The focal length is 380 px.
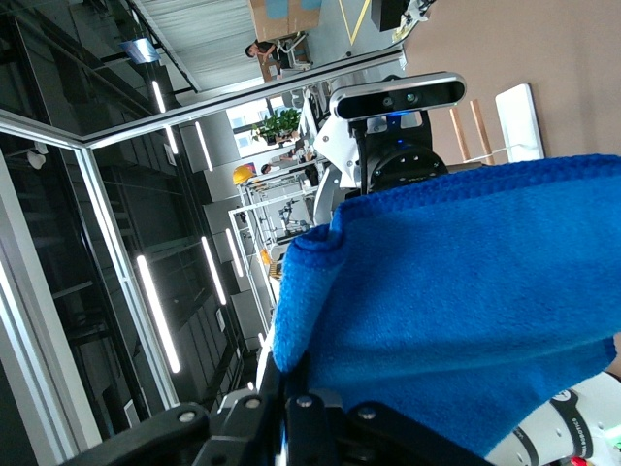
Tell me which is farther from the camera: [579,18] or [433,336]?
[579,18]

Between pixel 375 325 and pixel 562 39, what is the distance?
79.5 cm

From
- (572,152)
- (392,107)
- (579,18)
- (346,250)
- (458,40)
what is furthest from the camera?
(458,40)

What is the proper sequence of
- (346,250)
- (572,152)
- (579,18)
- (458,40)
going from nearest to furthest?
(346,250), (579,18), (572,152), (458,40)

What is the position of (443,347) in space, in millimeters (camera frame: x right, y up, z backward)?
(50, -43, -143)

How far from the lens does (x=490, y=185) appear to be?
14.5 centimetres

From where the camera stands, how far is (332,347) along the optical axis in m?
0.144

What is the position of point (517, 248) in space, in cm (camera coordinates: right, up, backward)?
(7.9, -0.5, -14.4)

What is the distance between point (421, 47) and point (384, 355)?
132.7 cm

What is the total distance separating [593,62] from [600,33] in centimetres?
4.4

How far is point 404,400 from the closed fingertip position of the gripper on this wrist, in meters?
0.050

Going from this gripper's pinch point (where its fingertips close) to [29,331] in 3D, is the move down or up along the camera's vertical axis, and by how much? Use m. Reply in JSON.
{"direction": "down", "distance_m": 0.144}

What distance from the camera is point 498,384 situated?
14.6 centimetres

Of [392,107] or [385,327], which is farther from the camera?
[392,107]

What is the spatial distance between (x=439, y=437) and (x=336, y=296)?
61 mm

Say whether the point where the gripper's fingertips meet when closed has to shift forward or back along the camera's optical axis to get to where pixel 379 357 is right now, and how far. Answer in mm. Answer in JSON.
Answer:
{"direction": "back", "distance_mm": 21}

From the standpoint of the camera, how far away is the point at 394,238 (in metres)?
0.144

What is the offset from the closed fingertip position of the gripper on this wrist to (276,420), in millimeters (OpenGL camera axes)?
(-2, -3, 38)

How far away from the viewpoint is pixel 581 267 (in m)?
0.143

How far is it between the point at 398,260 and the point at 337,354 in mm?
43

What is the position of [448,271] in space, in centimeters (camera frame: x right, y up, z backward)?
(5.2, -1.4, -14.3)

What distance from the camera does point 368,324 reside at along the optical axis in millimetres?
144

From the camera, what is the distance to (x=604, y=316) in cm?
14.2

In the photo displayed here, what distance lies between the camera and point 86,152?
1244 mm

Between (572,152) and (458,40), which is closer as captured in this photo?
(572,152)

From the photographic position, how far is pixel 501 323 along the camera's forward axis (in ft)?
0.467

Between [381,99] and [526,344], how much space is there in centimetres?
19.7
